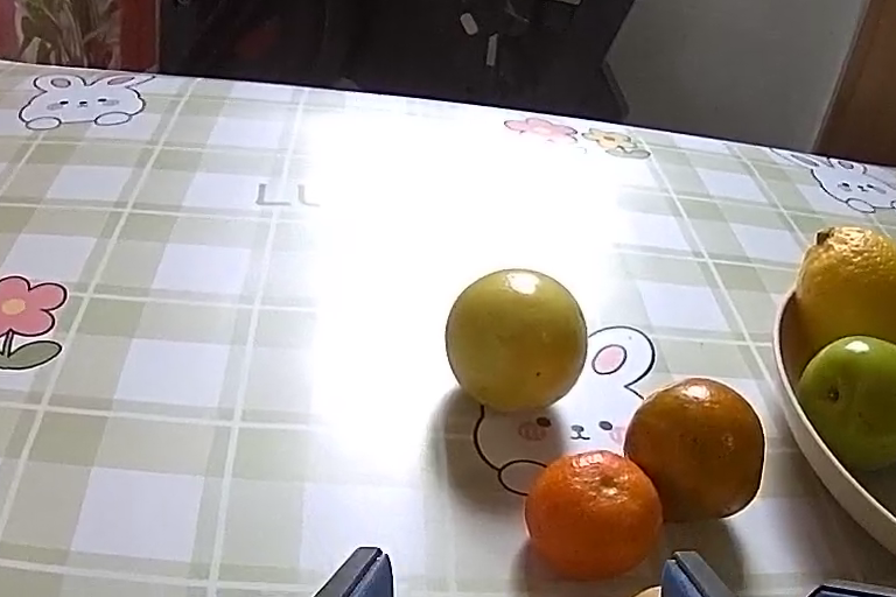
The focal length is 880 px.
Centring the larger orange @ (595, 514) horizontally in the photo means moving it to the left.
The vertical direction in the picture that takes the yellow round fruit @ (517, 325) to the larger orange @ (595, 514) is down.
